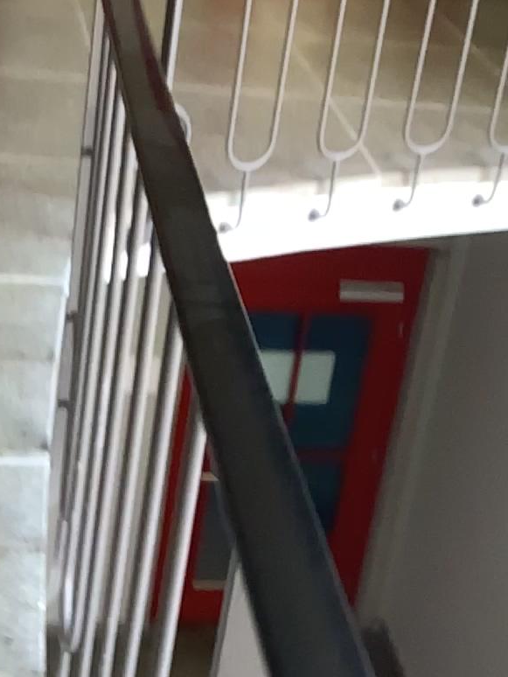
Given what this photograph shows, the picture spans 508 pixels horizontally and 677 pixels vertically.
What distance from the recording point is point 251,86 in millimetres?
4307

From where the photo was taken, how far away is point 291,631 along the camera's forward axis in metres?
0.68

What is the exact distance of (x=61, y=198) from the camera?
11.0ft

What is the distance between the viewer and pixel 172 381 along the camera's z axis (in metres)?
1.12

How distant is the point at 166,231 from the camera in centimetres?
113

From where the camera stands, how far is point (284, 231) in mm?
3781

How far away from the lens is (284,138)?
401 centimetres

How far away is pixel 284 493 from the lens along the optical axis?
0.79 metres

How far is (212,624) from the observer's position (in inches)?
32.9
